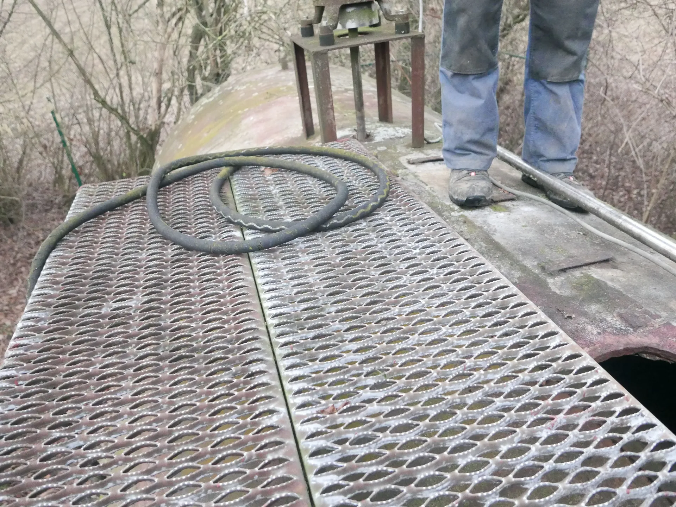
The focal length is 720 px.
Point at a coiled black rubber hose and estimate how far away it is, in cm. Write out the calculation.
Location: (233, 217)
Edge pixels: (41, 244), (387, 179)
Apparent size = √((387 - 41)² + (244 - 179)²) = 352 px
Physical size ≈ 101.5 cm
Depth = focal length · physical size / apparent size = 720 · 101.5 / 352 = 207.6 cm
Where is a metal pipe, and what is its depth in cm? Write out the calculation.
Location: (357, 88)
Edge pixels: (353, 28), (362, 141)
Apparent size = √((362 - 353)² + (141 - 28)²) = 113 px
Physical size ≈ 44.5 cm
Depth = focal length · physical size / apparent size = 720 · 44.5 / 113 = 283.5 cm
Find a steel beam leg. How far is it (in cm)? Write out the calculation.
Location: (418, 91)
Edge pixels: (418, 37), (418, 146)
Apparent size = 146 - 37 = 109 px
Physical size ≈ 41.4 cm
Depth = focal length · physical size / apparent size = 720 · 41.4 / 109 = 273.5 cm
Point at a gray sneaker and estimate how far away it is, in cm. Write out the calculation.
Location: (556, 196)
Edge pixels: (521, 179), (594, 196)
Apparent size = √((594 - 521)² + (196 - 179)²) = 75 px
Physical size ≈ 24.2 cm
Depth = focal length · physical size / apparent size = 720 · 24.2 / 75 = 232.3 cm
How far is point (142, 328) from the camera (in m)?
1.732
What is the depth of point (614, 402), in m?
1.483
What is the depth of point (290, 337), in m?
1.669
